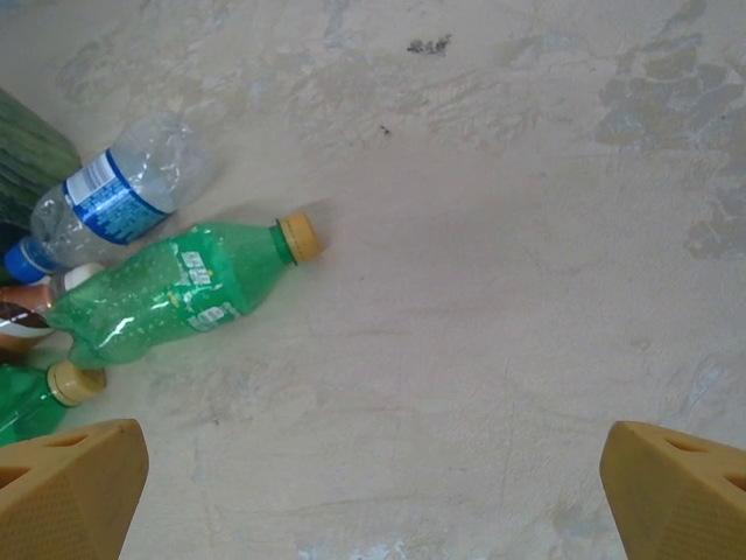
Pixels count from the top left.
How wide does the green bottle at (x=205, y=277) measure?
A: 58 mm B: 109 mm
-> A
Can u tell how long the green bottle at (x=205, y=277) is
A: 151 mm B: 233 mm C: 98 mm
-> A
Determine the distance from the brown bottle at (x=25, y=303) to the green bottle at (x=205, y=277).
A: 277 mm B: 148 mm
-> B
